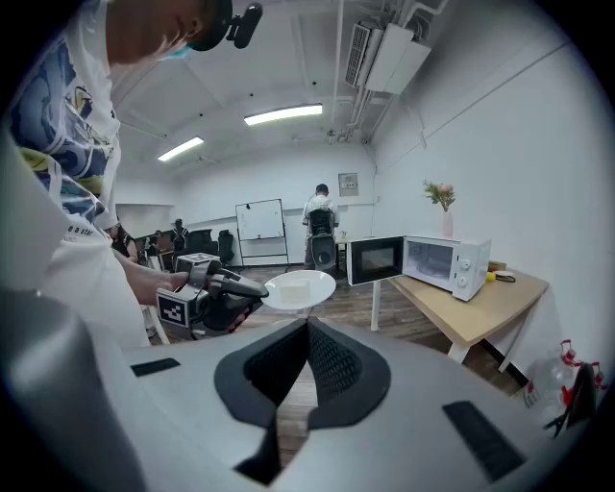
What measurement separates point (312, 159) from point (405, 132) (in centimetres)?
209.1

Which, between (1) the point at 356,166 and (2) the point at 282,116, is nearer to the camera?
(2) the point at 282,116

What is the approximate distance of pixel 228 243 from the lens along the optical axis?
3.578 metres

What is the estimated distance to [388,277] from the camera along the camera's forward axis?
2.535 ft

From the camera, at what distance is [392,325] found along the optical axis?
129.5cm

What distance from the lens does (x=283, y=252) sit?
11.602 ft

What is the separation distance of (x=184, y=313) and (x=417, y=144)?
270.9cm

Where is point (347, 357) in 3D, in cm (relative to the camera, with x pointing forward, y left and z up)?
(6.2, -2.0, -5.7)

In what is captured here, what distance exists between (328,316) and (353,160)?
3.437 meters

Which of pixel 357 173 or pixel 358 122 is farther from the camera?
pixel 357 173

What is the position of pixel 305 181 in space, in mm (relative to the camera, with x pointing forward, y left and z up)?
(3300, 65, 1555)

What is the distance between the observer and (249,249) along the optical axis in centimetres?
355.7

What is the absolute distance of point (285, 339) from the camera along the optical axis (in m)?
0.079

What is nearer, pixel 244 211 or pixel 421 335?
pixel 421 335

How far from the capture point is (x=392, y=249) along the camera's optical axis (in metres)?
0.766

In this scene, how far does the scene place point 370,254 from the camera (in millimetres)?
748

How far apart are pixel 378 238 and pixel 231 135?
371.2cm

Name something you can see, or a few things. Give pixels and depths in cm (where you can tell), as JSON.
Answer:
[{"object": "person", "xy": [320, 204]}, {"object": "plate", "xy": [300, 289], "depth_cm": 26.3}]
